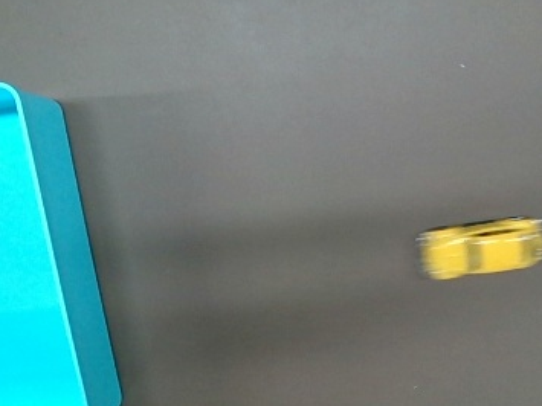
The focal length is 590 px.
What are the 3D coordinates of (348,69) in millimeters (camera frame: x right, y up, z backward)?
(69, 118, -528)

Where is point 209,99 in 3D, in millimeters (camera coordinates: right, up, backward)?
(-54, 91, -536)

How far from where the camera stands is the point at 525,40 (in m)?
0.518

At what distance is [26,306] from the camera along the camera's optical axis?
0.571 metres

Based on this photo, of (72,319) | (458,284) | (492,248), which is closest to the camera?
(72,319)

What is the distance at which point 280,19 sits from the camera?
52.3 cm

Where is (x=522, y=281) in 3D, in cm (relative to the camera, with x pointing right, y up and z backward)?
(24.1, -7.5, -55.2)

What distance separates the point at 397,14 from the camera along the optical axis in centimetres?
51.9

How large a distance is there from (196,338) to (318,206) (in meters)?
0.174

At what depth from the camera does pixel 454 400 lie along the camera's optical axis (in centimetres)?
57.4

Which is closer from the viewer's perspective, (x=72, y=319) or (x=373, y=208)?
(x=72, y=319)

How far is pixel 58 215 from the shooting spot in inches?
19.15

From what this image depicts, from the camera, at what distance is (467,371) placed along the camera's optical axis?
1.866 feet

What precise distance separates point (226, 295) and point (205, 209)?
0.085 meters

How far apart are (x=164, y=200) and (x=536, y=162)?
34.4 centimetres

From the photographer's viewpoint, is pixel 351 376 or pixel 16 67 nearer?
pixel 16 67

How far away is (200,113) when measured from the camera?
0.538 metres

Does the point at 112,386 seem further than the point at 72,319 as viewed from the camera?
Yes

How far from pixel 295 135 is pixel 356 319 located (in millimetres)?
186

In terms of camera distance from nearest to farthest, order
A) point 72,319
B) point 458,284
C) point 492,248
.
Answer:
point 72,319 → point 492,248 → point 458,284

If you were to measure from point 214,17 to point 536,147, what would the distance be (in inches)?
12.27

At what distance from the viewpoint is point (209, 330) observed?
1.872 ft

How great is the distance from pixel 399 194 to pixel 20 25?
0.368m
